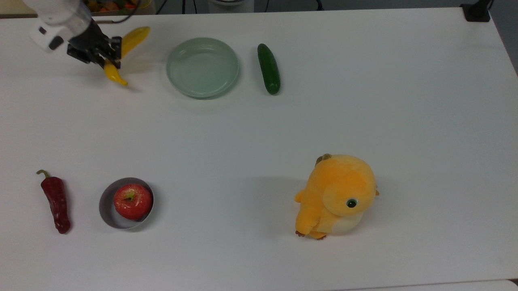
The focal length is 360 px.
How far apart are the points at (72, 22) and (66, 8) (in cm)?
3.2
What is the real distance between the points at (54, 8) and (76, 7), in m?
0.05
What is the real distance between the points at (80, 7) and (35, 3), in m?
0.09
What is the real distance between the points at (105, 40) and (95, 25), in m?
0.04
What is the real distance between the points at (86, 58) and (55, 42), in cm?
15.3
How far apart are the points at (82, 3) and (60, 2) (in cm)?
6.1
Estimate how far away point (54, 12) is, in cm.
69.4
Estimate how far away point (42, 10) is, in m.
0.68
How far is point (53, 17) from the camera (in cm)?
70.2
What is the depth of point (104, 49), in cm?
85.7
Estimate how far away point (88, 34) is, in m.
0.78
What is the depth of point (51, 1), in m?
0.67
